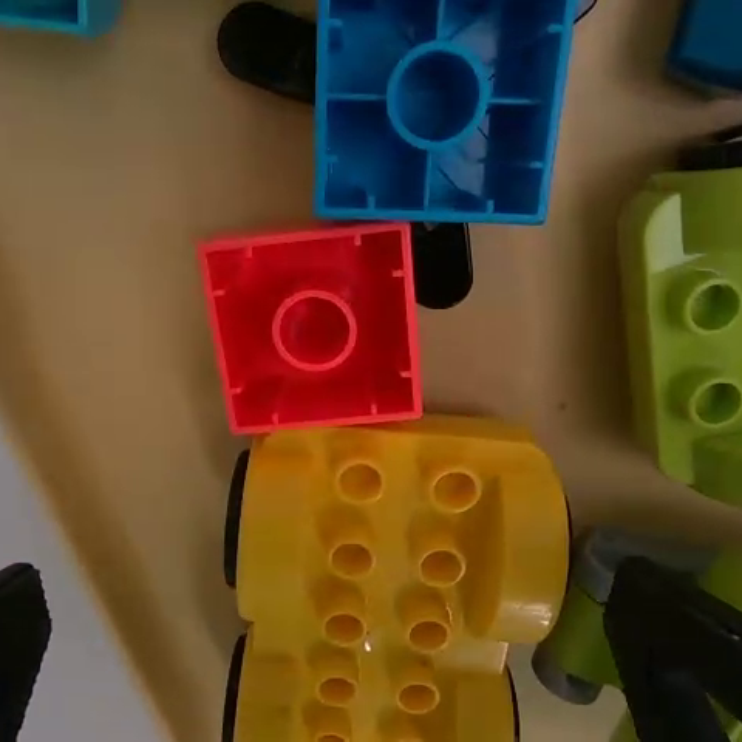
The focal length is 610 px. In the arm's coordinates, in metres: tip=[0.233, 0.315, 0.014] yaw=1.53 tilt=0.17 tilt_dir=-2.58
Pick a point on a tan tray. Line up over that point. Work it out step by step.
Tan tray: pixel (56, 170)
Spot straight below the gripper: (336, 542)
Gap right in the picture ≈ -0.054 m
Gap up in the picture ≈ 0.065 m
Picture right, in the arm's axes = (cos(yaw), sin(yaw)) = (cos(1.53), sin(1.53)) = (0.041, 0.999)
Picture up, in the arm's axes = (-sin(yaw), cos(yaw)) = (-0.999, 0.041)
Move = gap right × picture right + gap up × picture up = -0.054 × (0.041, 0.999) + 0.065 × (-0.999, 0.041) = (-0.067, -0.051) m
New position = tip + move = (0.233, 0.315) + (-0.067, -0.051) = (0.166, 0.264) m
Length of the move = √((-0.067)² + (-0.051)²) = 0.084 m
Lined up to begin with (within 0.02 m)? 0.084 ≥ 0.02, so no
